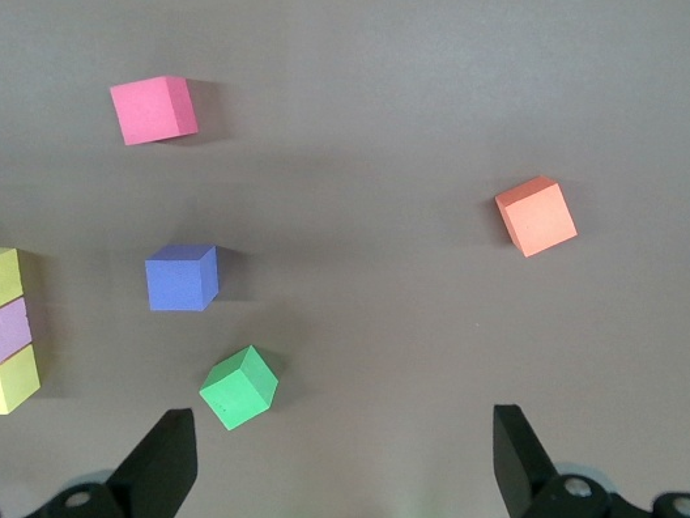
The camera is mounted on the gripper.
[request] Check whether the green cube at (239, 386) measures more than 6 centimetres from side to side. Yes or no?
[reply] Yes
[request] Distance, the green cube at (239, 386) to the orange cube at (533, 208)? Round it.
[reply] Roughly 38 centimetres
